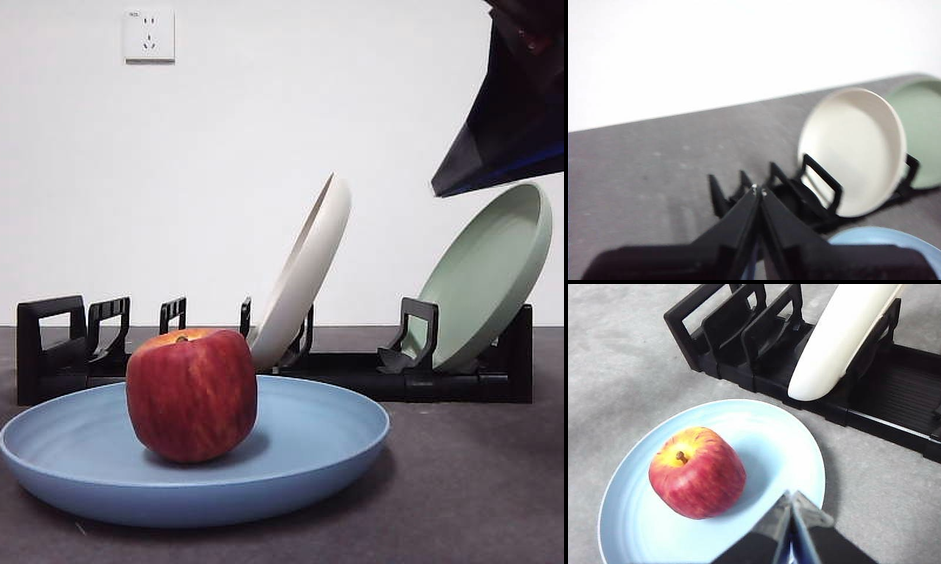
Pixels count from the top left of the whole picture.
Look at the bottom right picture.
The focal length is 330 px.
Measure the width of the apple at (696, 472) from the image. A rough figure will do.
I'd say 7cm.
The blue plate at (772, 445) is how far from the camera? A rough figure will do.
The depth is 33cm.
Measure the straight-line distance from the blue plate at (772, 445) to the apple at (696, 472). A rough figure will do.
Straight line: 10cm.
